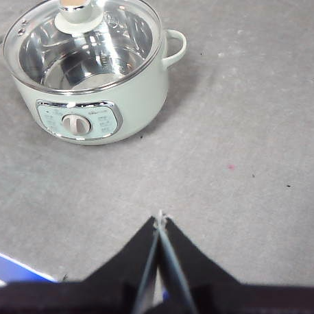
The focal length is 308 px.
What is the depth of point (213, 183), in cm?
47.8
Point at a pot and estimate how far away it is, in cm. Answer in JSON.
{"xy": [92, 89], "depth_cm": 40.8}
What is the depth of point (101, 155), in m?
0.515
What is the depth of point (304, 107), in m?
0.544
